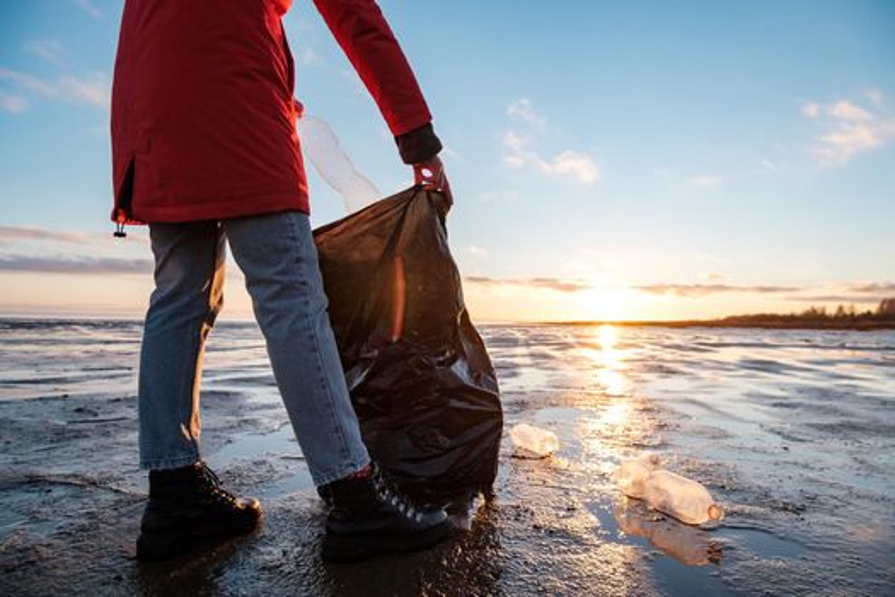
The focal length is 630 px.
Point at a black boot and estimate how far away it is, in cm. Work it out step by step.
Location: (375, 521)
Opposite edges: (329, 515), (449, 527)
Apparent span = √((449 - 329)² + (527 - 515)²) = 121 px
Physical span ≈ 22.9 cm
Depth = focal length × physical span / apparent span = 630 × 22.9 / 121 = 119.2 cm
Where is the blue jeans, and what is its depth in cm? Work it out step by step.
Location: (278, 321)
Opposite edges: (193, 222), (316, 481)
Apparent span = √((316 - 193)² + (481 - 222)²) = 287 px
Physical span ≈ 55.5 cm
Depth = focal length × physical span / apparent span = 630 × 55.5 / 287 = 121.8 cm
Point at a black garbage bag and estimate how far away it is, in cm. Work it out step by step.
Location: (413, 348)
Opposite edges: (372, 205), (454, 498)
Apparent span = √((454 - 372)² + (498 - 205)²) = 304 px
Physical span ≈ 68.8 cm
Depth = focal length × physical span / apparent span = 630 × 68.8 / 304 = 142.6 cm
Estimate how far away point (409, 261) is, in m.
1.41
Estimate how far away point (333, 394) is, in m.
1.20
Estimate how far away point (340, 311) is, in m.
1.44
